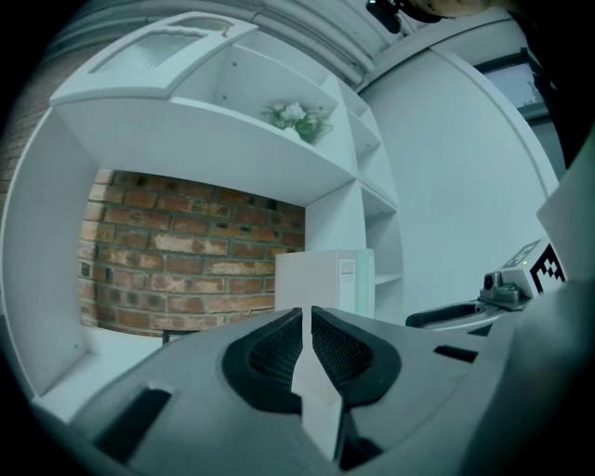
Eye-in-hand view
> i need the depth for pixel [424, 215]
About 62.7 cm
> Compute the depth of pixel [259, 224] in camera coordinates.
About 48.0 cm
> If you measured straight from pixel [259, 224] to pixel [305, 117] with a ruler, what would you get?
About 39.6 cm
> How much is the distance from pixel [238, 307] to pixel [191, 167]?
About 41.4 cm
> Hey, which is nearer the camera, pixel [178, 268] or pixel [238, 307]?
Pixel [178, 268]
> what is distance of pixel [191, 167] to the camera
About 26.2 cm
